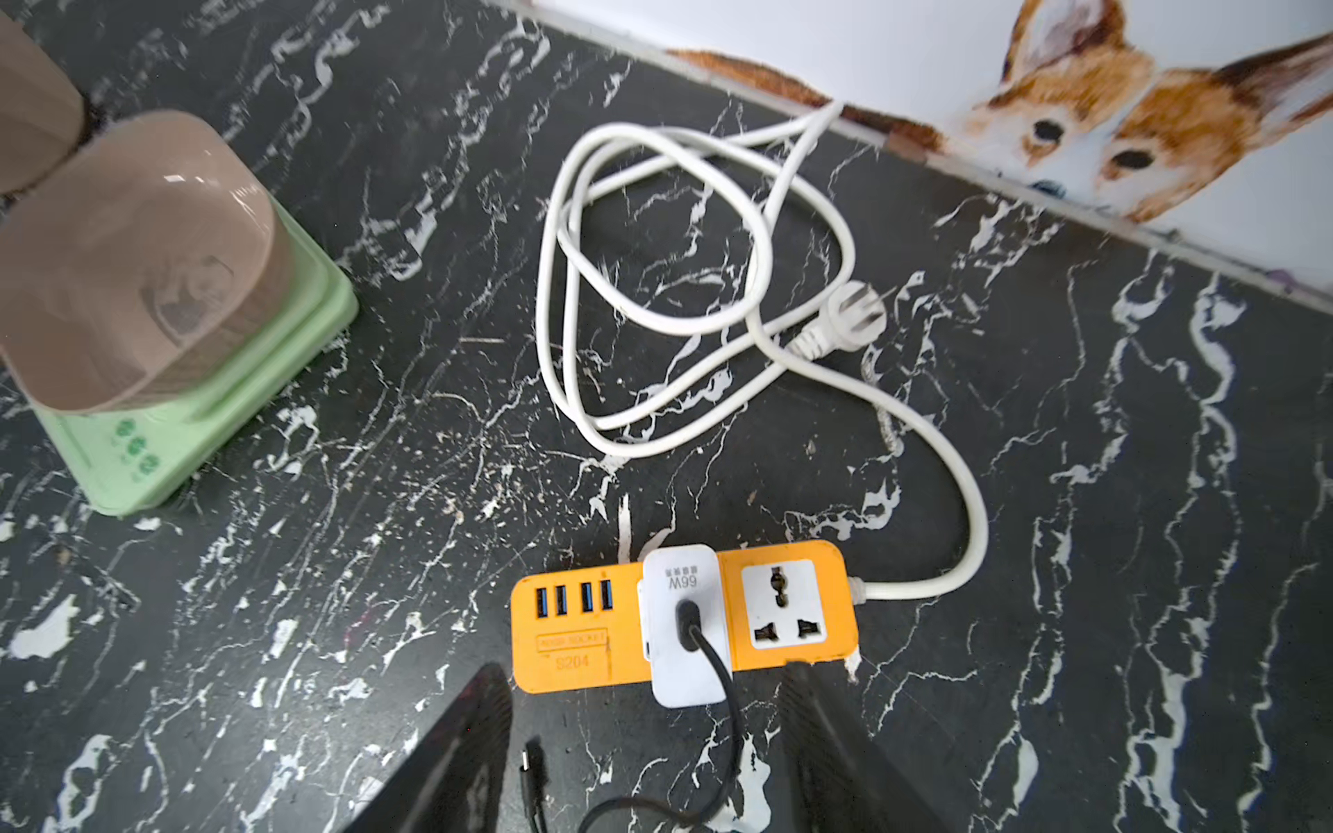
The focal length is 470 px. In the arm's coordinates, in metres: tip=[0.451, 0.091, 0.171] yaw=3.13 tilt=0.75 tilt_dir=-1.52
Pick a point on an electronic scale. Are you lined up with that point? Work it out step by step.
Electronic scale: pixel (216, 404)
Where the gripper would land, going straight down: (661, 637)
Error right in the picture ~ -0.257 m
Error up in the picture ~ 0.103 m
Picture right, in the arm's axes = (cos(yaw), sin(yaw)) = (cos(3.13), sin(3.13)) = (-1.000, 0.012)
Picture up, in the arm's axes = (-sin(yaw), cos(yaw)) = (-0.012, -1.000)
Move = error right * picture right + error up * picture up = -0.257 * (-1.000, 0.012) + 0.103 * (-0.012, -1.000) = (0.256, -0.106) m
Target = tip + move = (0.451, 0.091) + (0.256, -0.106) = (0.707, -0.015) m
Distance to move = sqrt(0.256**2 + (-0.106)**2) = 0.277 m
Lined up (within 0.02 m)? 0.277 >= 0.02, so no
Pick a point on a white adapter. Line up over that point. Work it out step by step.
White adapter: pixel (682, 577)
Where the gripper would land, going straight down: (661, 637)
Error right in the picture ~ 0.008 m
Error up in the picture ~ 0.019 m
Picture right, in the arm's axes = (cos(yaw), sin(yaw)) = (cos(3.13), sin(3.13)) = (-1.000, 0.012)
Picture up, in the arm's axes = (-sin(yaw), cos(yaw)) = (-0.012, -1.000)
Move = error right * picture right + error up * picture up = 0.008 * (-1.000, 0.012) + 0.019 * (-0.012, -1.000) = (-0.008, -0.019) m
Target = tip + move = (0.451, 0.091) + (-0.008, -0.019) = (0.443, 0.072) m
Distance to move = sqrt((-0.008)**2 + (-0.019)**2) = 0.021 m
Lined up before moving (within 0.02 m)? 0.021 >= 0.02, so no
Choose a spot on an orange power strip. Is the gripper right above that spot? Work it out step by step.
Orange power strip: pixel (577, 661)
Where the gripper would land, going straight down: (661, 637)
Error right in the picture ~ -0.041 m
Error up in the picture ~ -0.017 m
Picture right, in the arm's axes = (cos(yaw), sin(yaw)) = (cos(3.13), sin(3.13)) = (-1.000, 0.012)
Picture up, in the arm's axes = (-sin(yaw), cos(yaw)) = (-0.012, -1.000)
Move = error right * picture right + error up * picture up = -0.041 * (-1.000, 0.012) + (-0.017) * (-0.012, -1.000) = (0.041, 0.017) m
Target = tip + move = (0.451, 0.091) + (0.041, 0.017) = (0.492, 0.108) m
Distance to move = sqrt(0.041**2 + 0.017**2) = 0.044 m
Lined up (within 0.02 m)? 0.044 >= 0.02, so no
